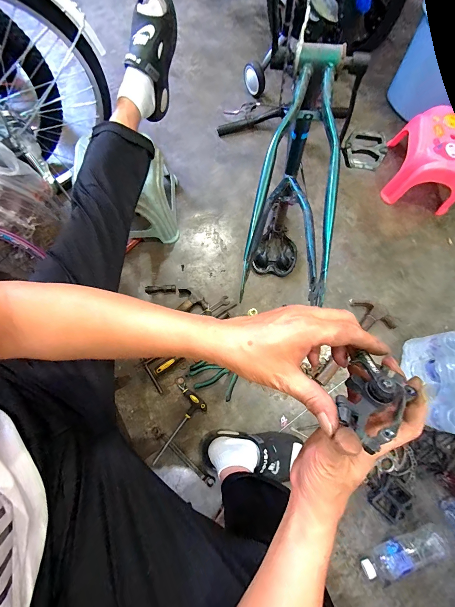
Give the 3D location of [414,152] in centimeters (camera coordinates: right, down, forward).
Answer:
(58.7, -47.4, 82.9)

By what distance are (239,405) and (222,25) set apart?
158.9cm

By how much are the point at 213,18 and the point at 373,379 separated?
1.699 m

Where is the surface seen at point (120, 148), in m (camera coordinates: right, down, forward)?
(-0.253, -0.368, 0.629)

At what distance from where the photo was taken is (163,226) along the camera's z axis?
837 mm

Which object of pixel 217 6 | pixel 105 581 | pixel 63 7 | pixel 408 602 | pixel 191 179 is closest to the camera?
pixel 105 581

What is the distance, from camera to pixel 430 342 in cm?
70.4

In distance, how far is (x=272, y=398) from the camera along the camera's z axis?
781 mm

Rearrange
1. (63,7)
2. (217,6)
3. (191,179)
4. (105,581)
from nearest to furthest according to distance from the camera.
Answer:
(105,581) → (63,7) → (191,179) → (217,6)

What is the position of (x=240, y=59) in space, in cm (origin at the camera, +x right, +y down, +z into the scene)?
(5.8, -106.2, 115.2)

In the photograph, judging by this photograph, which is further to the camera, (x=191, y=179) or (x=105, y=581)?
(x=191, y=179)

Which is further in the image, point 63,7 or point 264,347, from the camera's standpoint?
point 63,7

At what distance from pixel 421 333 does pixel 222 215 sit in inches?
29.42

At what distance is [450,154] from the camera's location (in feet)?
2.616

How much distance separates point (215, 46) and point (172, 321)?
147.2 centimetres

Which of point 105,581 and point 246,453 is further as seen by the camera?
point 246,453

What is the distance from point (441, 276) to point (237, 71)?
1144 mm

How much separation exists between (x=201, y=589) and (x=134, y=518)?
113 millimetres

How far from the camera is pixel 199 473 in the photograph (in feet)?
2.309

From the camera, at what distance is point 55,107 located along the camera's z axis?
72.4 cm

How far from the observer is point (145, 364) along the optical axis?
77.4cm

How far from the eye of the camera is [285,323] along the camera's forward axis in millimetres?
239

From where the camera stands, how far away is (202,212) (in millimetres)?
949
